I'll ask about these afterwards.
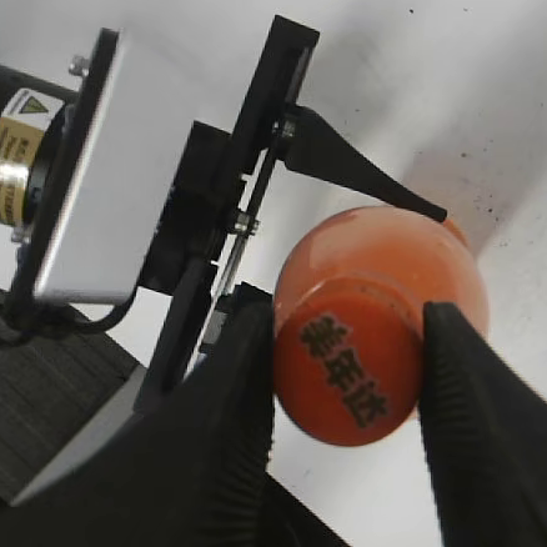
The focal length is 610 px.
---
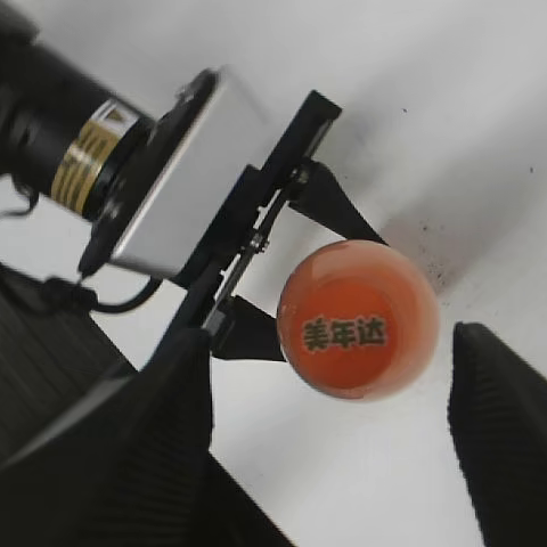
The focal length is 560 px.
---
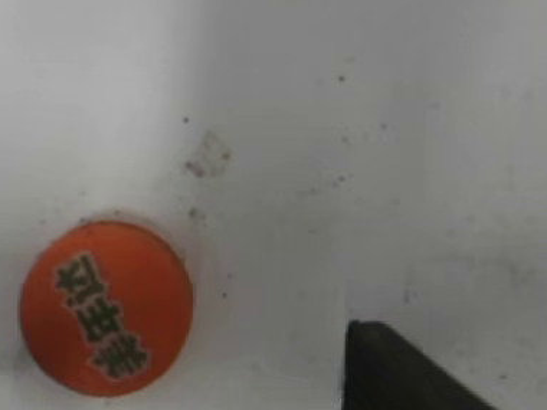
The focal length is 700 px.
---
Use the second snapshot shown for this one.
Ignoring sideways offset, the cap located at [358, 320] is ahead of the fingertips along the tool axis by 1.2 inches.
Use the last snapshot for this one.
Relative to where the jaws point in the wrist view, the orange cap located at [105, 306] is 0.6 inches up.
